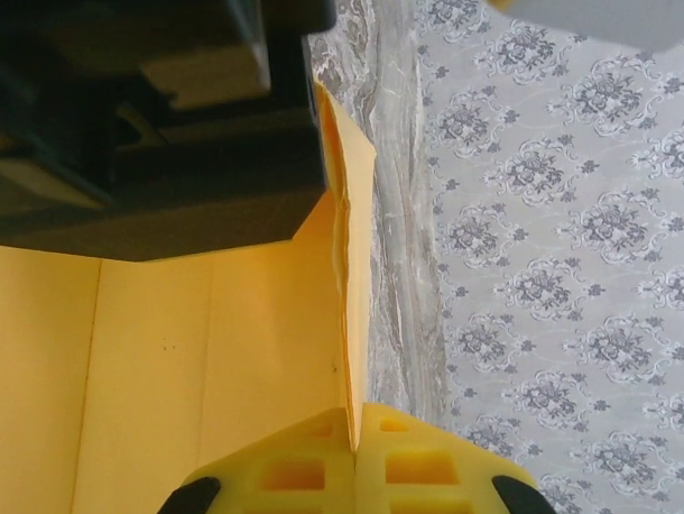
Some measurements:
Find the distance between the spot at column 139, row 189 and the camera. Estimated at 6.5 cm.
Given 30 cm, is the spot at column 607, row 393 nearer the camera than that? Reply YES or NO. NO.
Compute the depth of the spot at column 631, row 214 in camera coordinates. Depth: 38.8 cm.
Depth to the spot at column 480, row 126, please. The depth is 44.0 cm.
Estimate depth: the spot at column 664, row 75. The spot at column 664, row 75 sits about 36.3 cm away.
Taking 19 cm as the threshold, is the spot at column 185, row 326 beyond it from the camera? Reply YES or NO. NO.
